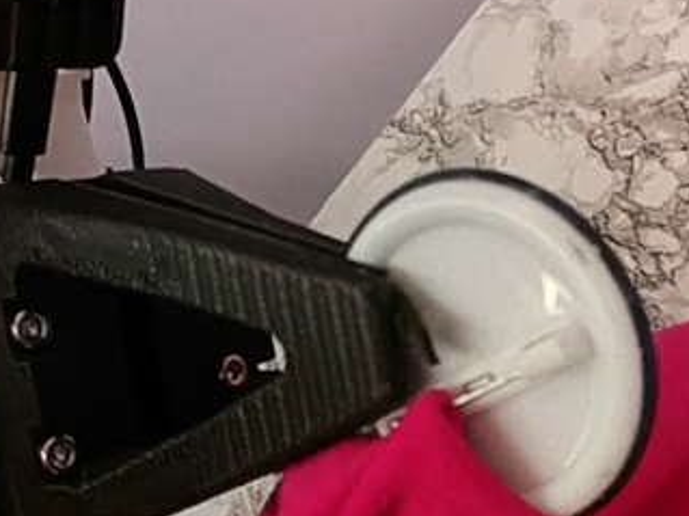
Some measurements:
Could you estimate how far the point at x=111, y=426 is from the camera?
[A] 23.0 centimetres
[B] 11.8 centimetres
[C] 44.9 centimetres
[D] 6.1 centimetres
[B]
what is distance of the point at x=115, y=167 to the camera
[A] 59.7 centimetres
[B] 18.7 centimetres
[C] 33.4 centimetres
[A]
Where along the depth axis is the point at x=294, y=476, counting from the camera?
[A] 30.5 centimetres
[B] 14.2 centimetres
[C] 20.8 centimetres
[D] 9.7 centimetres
[D]
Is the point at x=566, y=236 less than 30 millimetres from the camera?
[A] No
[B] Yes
[A]
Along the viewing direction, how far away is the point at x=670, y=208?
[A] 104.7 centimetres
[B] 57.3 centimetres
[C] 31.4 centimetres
[C]
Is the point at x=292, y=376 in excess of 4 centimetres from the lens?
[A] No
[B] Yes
[B]
